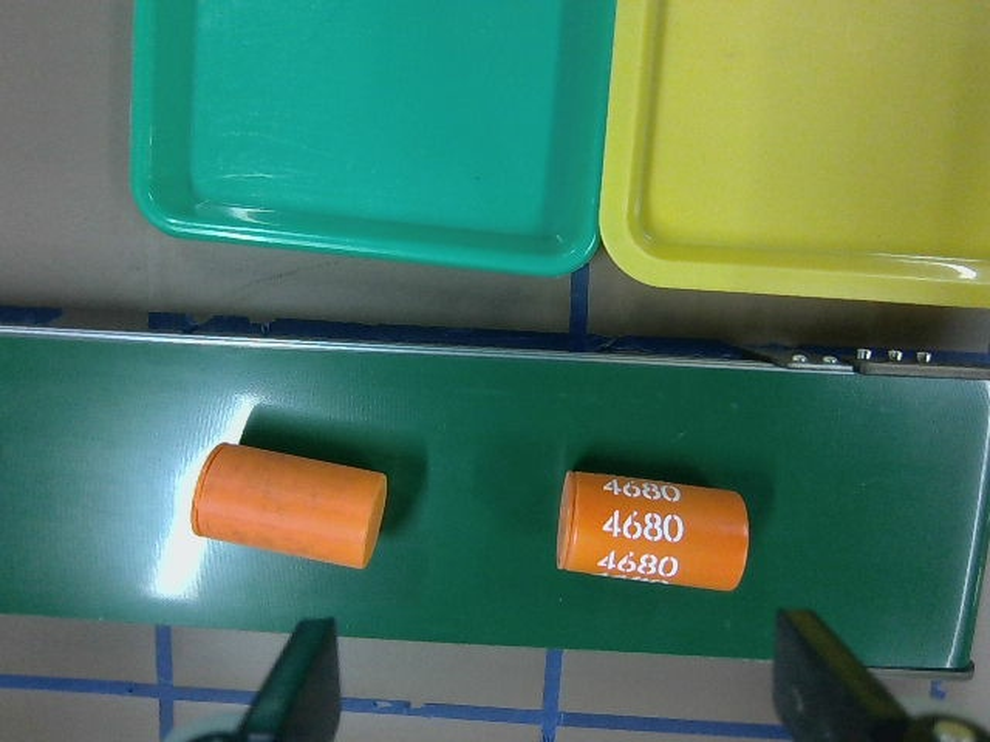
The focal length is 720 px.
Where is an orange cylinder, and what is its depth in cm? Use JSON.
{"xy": [259, 498], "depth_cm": 32.4}
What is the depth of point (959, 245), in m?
0.390
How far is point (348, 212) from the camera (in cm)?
39.9
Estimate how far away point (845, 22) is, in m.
0.372
